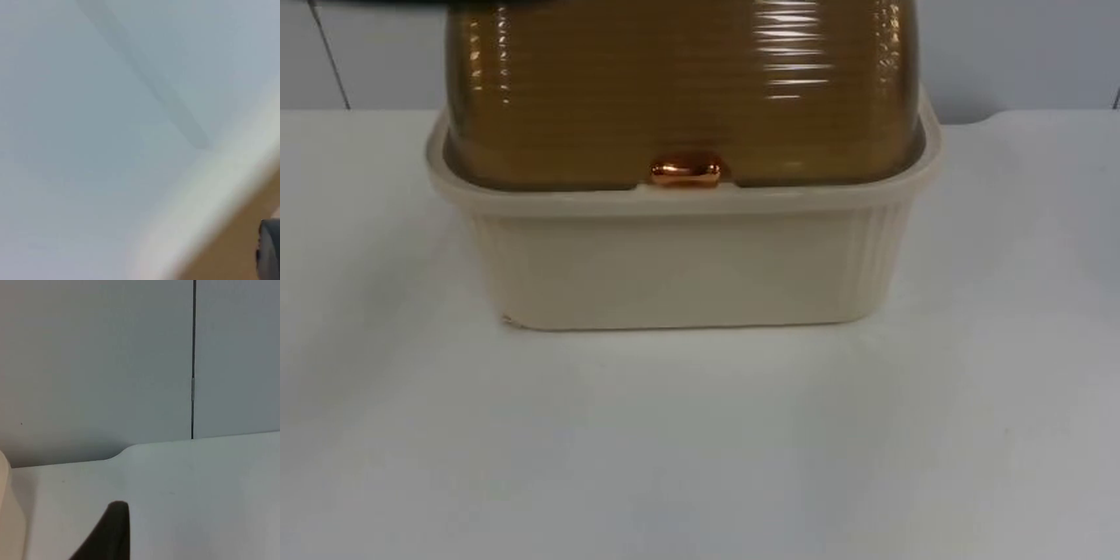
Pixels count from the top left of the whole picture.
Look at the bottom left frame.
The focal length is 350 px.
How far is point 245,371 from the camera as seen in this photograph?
21.13 inches

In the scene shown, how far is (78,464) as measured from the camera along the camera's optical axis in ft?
2.124

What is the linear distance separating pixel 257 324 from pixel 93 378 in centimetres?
24.1

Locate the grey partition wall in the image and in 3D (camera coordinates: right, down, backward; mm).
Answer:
(105, 367), at (-50, -76, -521)

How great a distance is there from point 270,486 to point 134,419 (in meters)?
0.247

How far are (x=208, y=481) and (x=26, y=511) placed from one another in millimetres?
305

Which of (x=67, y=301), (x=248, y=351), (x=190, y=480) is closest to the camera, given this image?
(x=67, y=301)

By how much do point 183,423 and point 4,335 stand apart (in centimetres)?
31.7

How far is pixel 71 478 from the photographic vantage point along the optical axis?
2.051 feet

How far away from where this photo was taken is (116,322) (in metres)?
0.464

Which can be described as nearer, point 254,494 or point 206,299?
point 206,299

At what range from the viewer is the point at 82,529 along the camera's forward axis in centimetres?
55.0

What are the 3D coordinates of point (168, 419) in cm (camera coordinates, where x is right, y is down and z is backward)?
(5.0, -0.2, -61.4)

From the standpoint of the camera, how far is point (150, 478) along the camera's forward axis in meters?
0.607

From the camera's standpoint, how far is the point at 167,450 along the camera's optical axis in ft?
2.129

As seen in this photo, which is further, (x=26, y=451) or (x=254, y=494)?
(x=26, y=451)

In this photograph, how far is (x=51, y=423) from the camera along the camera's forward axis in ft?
1.993

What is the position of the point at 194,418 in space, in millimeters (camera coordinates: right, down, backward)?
(95, -3, -615)
